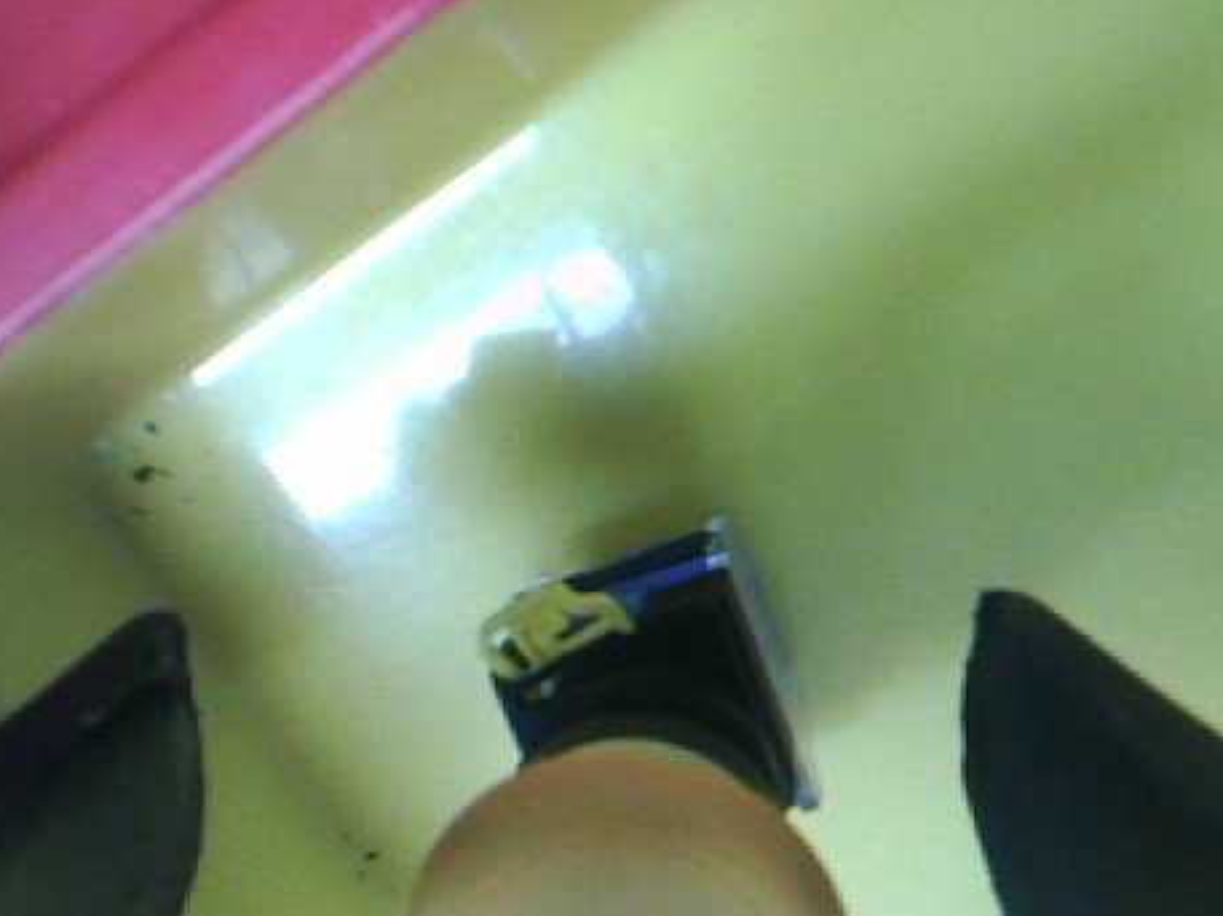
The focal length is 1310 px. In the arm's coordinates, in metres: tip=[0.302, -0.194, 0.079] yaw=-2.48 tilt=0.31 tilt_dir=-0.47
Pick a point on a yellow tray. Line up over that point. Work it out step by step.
Yellow tray: pixel (1066, 137)
Going straight down, the gripper lands at: (654, 578)
Error right in the image ≈ 0.052 m
Error up in the image ≈ 0.053 m
Image right, in the arm's axes = (cos(yaw), sin(yaw)) = (cos(-2.48), sin(-2.48)) = (-0.789, -0.614)
Image up, in the arm's axes = (-sin(yaw), cos(yaw)) = (0.614, -0.789)
Move = error right × image right + error up × image up = 0.052 × (-0.789, -0.614) + 0.053 × (0.614, -0.789) = (-0.008, -0.074) m
Goal = tip + move = (0.302, -0.194) + (-0.008, -0.074) = (0.294, -0.268) m
Distance to move = √((-0.008)² + (-0.074)²) = 0.074 m
Lined up before moving (within 0.02 m)? 0.074 ≥ 0.02, so no
